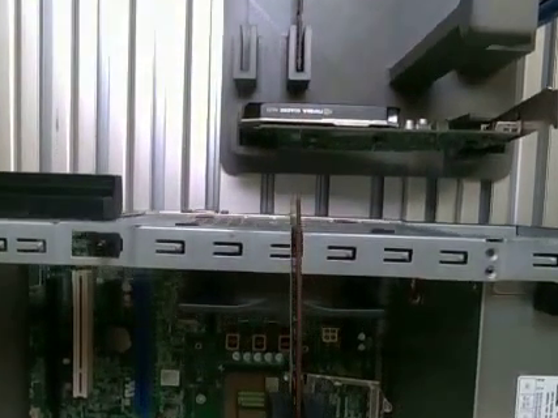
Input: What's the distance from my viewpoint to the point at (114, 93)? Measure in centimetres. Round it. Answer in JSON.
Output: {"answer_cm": 36}
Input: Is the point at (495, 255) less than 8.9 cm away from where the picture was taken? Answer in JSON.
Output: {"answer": false}
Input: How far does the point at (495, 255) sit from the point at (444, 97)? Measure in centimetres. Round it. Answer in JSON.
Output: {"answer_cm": 19}
